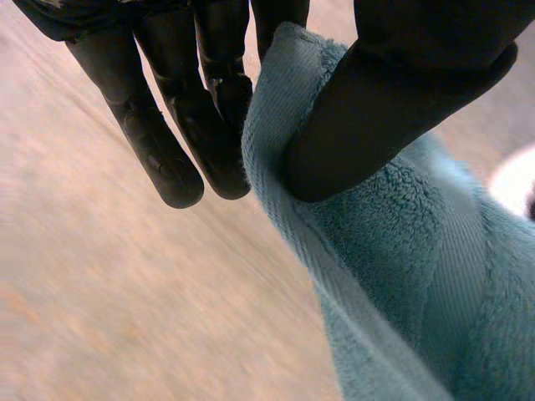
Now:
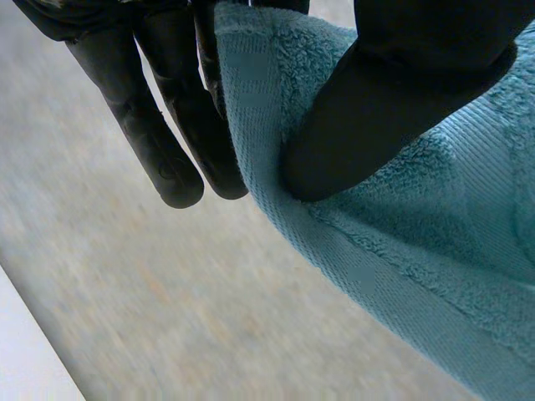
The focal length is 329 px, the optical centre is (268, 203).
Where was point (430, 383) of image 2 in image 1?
[306, 357]
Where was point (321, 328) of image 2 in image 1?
[205, 323]
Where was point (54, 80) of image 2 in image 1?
out of view
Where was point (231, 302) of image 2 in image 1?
[110, 309]
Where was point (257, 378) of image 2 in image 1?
[141, 382]
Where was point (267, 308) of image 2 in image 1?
[149, 310]
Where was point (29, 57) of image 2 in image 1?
out of view
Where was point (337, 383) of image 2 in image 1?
[222, 372]
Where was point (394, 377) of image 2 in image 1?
[275, 357]
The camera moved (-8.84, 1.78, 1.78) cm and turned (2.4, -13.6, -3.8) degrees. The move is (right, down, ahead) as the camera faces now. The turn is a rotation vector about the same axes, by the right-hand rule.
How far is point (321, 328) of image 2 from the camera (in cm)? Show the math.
Match in image 1: (205, 323)
Lens distortion: small
With the camera's turn undone = (205, 323) rotated by (-2.4, 13.6, 3.8) degrees = (275, 334)
Shift in x = 275 - 321 = -46 px
Pixels from centre = 275 - 268 = 7 px
Depth = (focal length * move right - pixels from centre * move ahead) / shift = (329 * (-8.84) - 7 * 1.78) / (-46) = (-2908.36 - 12.46) / (-46) = -2920.82 / (-46) = 63.5 cm
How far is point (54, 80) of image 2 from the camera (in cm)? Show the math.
Match in image 1: out of view, so can't triangulate
Estimated depth ~ 78.0 cm
